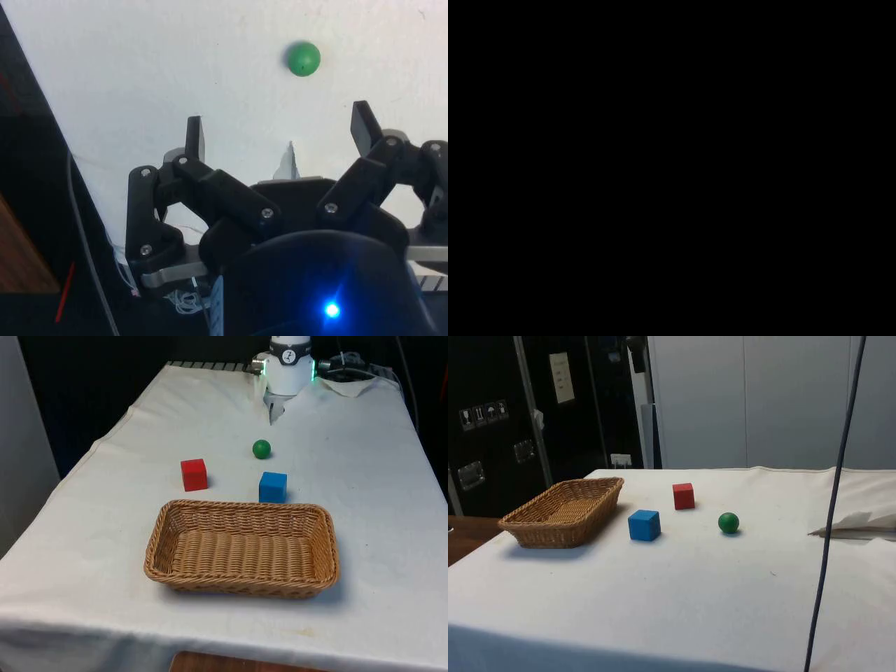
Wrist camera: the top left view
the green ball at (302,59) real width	4.2cm
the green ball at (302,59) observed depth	54.9cm
